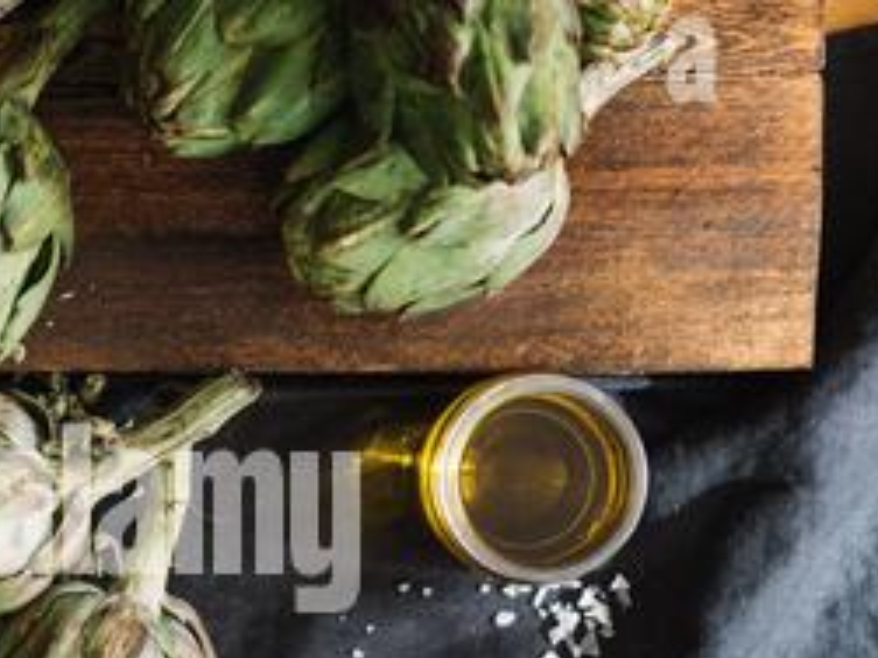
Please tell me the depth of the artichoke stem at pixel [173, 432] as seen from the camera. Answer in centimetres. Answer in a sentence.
The range from the camera to the artichoke stem at pixel [173, 432] is 99.8 cm.
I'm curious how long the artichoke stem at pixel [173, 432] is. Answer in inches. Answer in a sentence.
The estimate for the length of the artichoke stem at pixel [173, 432] is 2.3 in.
